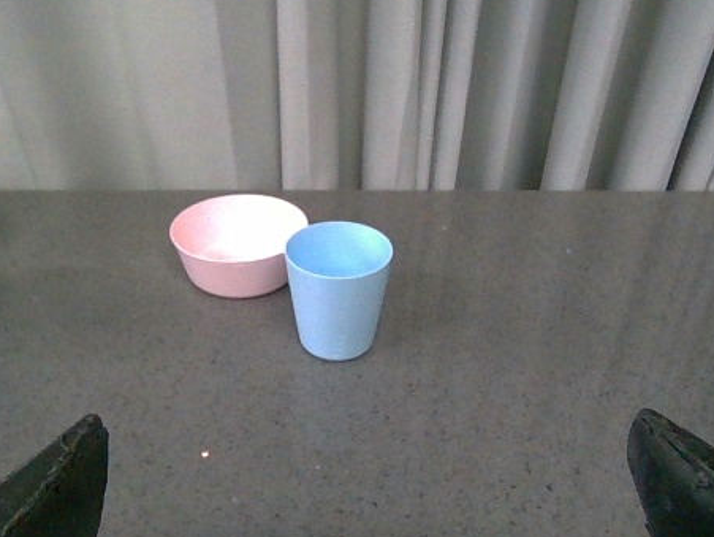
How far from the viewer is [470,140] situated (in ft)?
2.36

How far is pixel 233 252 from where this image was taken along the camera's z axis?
0.59 m

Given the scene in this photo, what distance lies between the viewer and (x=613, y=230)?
2.182 feet

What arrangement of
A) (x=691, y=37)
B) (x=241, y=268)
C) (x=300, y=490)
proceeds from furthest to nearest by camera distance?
(x=691, y=37), (x=241, y=268), (x=300, y=490)

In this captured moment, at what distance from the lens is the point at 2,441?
0.39m

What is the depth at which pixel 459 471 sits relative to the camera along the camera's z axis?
0.39 metres

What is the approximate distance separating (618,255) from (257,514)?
43.5cm

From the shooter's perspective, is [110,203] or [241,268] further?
[110,203]

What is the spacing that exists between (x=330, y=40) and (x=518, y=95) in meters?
0.21

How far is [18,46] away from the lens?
2.029 ft

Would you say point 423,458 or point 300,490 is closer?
point 300,490

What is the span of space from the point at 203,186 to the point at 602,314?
44.5cm

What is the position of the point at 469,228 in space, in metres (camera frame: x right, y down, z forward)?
(0.114, -0.040, 0.658)

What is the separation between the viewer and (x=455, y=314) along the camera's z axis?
0.53 metres

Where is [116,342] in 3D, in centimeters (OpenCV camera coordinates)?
(-18.6, 5.7, 47.3)

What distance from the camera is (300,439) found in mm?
401

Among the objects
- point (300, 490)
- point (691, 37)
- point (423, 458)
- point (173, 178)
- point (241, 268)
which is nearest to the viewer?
point (300, 490)

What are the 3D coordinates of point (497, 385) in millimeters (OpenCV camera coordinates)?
(100, 84, 454)

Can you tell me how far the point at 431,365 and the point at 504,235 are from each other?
22.6 centimetres

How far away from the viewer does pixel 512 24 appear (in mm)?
644

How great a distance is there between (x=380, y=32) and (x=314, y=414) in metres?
0.39

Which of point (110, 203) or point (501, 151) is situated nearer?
point (110, 203)

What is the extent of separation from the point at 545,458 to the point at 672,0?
48.8 centimetres
